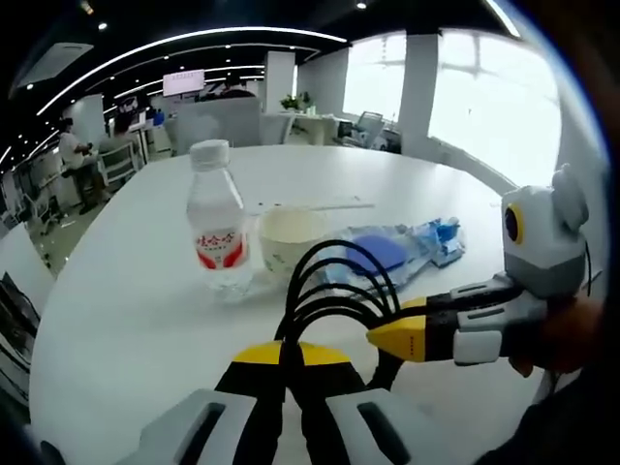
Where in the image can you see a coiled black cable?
(334,292)

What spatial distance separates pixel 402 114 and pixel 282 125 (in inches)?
82.05

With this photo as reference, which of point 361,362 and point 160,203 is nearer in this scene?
point 361,362

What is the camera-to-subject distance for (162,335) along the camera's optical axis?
19.3 centimetres

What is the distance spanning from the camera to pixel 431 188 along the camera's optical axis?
53.9cm

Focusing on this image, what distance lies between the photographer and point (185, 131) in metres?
0.81

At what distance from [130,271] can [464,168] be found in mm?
2416

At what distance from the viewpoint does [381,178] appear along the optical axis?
1.775ft

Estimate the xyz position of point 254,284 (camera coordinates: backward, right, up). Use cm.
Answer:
(-26.3, -6.3, -5.2)

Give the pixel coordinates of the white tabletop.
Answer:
(127,309)

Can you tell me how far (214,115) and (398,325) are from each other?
44.05 inches

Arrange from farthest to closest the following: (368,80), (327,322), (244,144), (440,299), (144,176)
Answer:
1. (368,80)
2. (244,144)
3. (144,176)
4. (327,322)
5. (440,299)

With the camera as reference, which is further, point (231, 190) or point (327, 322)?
point (327, 322)

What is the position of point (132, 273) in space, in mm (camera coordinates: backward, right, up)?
(-259, -289, -49)

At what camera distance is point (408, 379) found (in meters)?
0.17

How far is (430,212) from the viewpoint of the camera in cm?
42.3

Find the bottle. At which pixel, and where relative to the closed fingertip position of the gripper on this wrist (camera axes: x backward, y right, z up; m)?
(215, 232), offset (-0.050, -0.075, 0.062)

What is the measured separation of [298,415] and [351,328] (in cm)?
11.4

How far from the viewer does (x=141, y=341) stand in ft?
0.59

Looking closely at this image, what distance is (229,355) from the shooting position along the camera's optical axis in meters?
0.19
